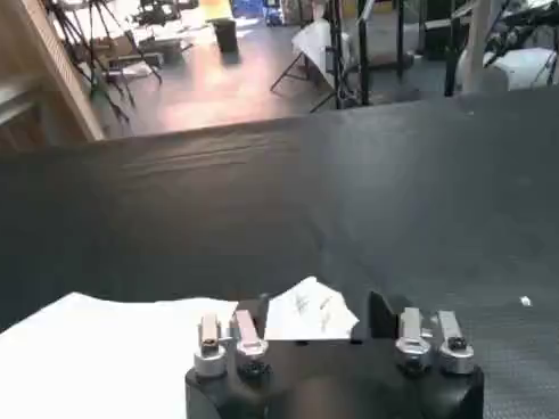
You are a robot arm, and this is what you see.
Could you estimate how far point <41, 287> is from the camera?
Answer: 0.292 meters
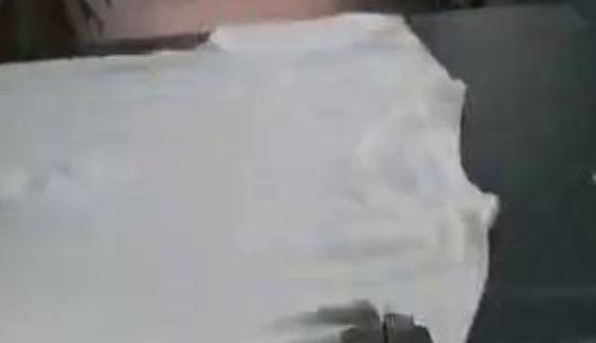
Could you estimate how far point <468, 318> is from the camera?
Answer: 0.305 meters
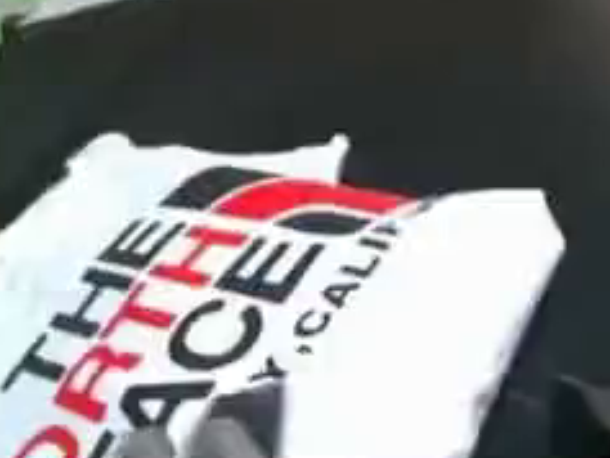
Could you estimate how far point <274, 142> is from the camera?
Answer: 0.447 meters
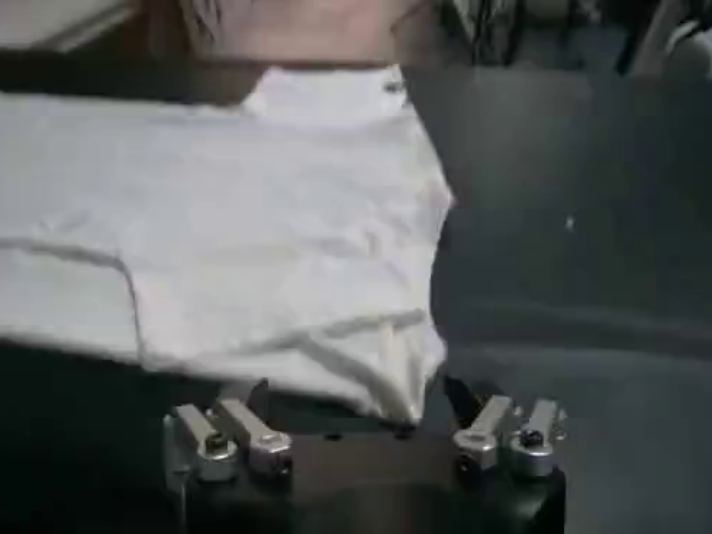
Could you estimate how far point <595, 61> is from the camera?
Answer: 2.986 meters
